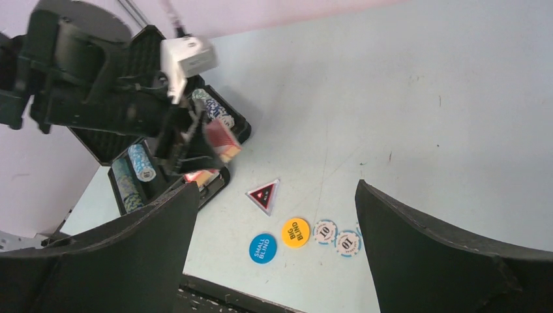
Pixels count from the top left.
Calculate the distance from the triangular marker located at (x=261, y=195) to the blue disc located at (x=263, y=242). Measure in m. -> 0.092 m
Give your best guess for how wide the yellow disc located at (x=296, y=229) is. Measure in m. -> 0.048 m
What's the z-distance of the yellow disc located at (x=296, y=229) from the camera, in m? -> 0.474 m
